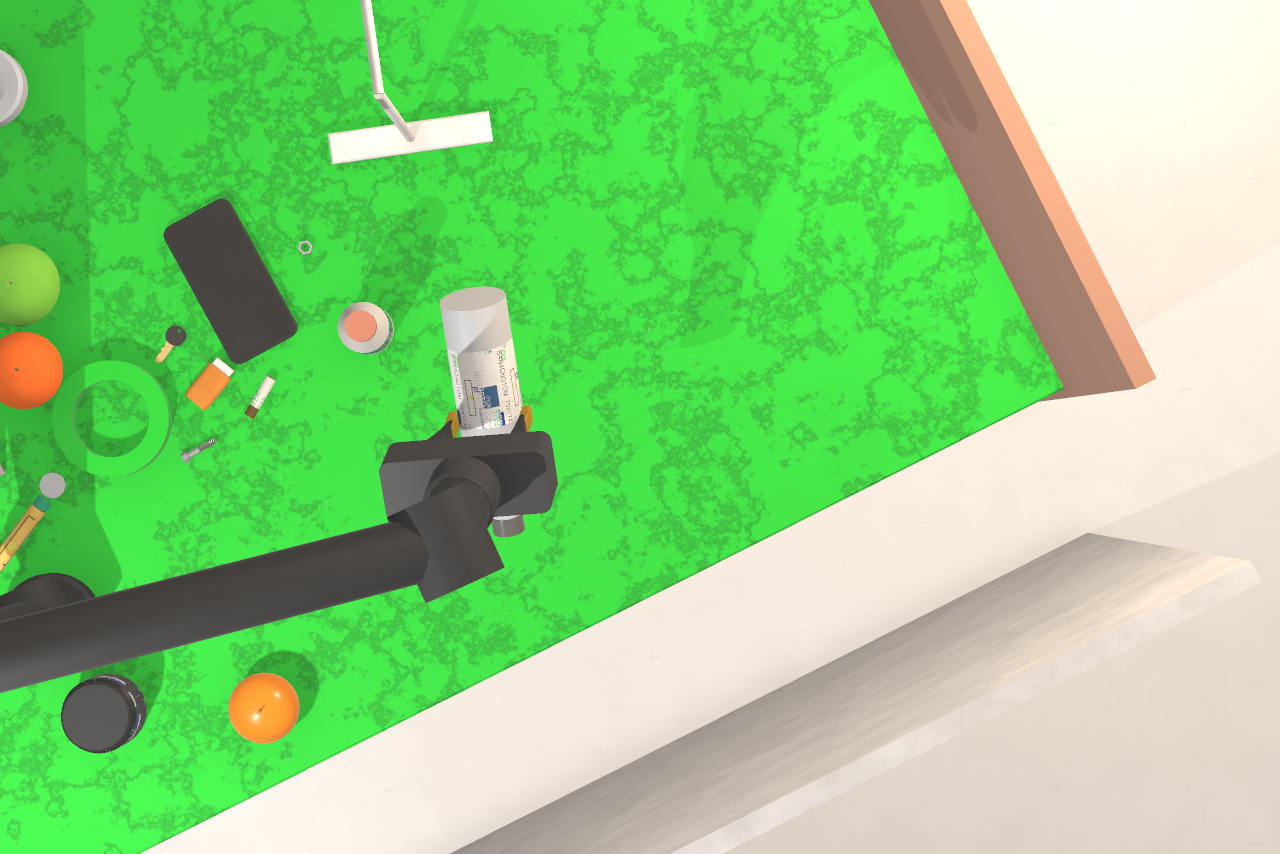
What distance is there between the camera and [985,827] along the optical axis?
158.00 inches

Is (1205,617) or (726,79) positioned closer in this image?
(726,79)

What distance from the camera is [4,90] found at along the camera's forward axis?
11.087ft

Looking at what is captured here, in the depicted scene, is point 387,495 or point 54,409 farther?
point 54,409

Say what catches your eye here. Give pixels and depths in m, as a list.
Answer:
- phone (230, 281): 3.405 m
- bottle (483, 371): 3.117 m

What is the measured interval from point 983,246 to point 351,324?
629 millimetres

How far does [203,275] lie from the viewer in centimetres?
340.5

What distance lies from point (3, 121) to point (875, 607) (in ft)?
3.96

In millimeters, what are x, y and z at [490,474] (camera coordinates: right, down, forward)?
(-129, 41, 2997)

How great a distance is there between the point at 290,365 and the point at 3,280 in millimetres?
291

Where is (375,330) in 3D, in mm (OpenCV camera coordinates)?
(-253, -92, 3309)

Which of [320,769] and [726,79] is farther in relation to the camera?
[320,769]

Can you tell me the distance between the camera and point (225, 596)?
9.303ft

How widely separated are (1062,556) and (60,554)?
1141mm

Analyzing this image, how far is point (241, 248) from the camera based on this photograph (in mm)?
3405

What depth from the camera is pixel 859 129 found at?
11.202 feet

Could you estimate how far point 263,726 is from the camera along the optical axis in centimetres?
334.9

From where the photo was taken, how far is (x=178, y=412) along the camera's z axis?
341.2 cm
